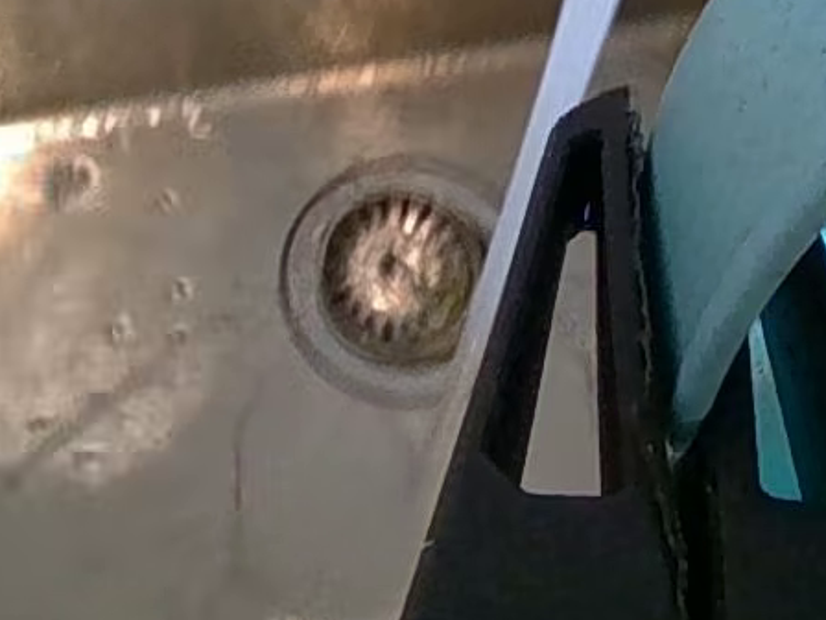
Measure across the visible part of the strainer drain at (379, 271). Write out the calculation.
Real size ≈ 10.7 cm
Opposite edges: (345, 388), (412, 160)
Size in pixels = √((412 − 345)² + (388 − 160)²) = 238 px
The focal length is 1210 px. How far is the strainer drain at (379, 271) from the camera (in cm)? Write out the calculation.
Depth = focal length × real size ÷ size in pixels = 1210 × 10.7 ÷ 238 = 54.4 cm
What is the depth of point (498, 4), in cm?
54.1
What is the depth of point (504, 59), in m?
0.571
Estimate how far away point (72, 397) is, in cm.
48.3
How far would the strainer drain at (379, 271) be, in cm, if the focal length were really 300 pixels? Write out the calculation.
Depth = focal length × real size ÷ size in pixels = 300 × 10.7 ÷ 238 = 13.5 cm
